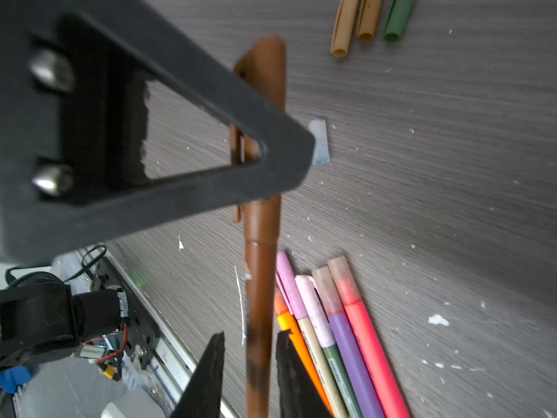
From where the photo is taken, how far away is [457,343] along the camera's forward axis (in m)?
0.172

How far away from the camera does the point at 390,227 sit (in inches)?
7.73

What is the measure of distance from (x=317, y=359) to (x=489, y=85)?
0.227 metres

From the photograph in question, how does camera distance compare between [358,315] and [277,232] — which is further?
[358,315]

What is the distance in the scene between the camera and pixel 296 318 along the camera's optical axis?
214 mm

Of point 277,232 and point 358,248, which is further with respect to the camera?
point 358,248

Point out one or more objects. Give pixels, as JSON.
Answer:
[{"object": "slim brown plastic pen", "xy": [259, 289]}, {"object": "stubby brown plastic cap", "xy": [263, 72]}]

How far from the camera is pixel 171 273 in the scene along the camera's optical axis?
313mm

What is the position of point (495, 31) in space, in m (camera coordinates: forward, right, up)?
(0.180, 0.146, 0.113)

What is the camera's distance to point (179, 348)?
11.52 inches

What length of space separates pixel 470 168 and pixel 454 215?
3.1 centimetres

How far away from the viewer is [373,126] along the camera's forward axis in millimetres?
210

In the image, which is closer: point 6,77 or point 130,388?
point 6,77

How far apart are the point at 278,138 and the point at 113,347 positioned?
1.398ft

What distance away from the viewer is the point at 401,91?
0.666 feet

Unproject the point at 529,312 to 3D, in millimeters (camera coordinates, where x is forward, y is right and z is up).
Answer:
(160, 150, -58)

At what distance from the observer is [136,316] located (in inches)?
12.77

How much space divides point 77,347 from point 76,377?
217 mm
